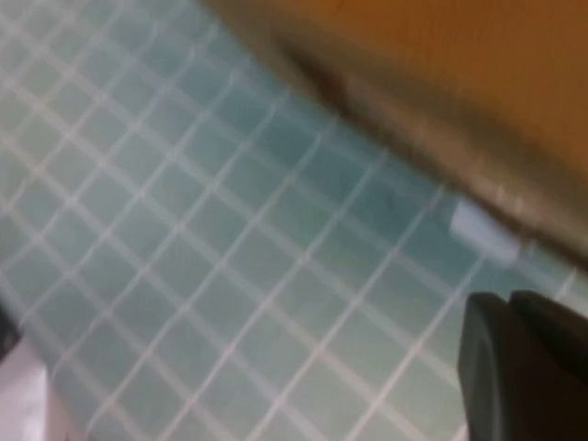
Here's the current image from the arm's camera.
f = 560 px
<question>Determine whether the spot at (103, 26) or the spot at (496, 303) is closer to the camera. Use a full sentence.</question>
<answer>When the spot at (103, 26) and the spot at (496, 303) are compared by distance to the camera, the closer is the spot at (496, 303).</answer>
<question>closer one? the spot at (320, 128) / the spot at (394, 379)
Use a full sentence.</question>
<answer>Weighing the spot at (320, 128) against the spot at (394, 379) for camera distance, the nearer is the spot at (394, 379).</answer>
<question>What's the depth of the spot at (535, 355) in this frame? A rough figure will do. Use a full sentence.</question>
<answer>The spot at (535, 355) is at a depth of 89 mm.</answer>
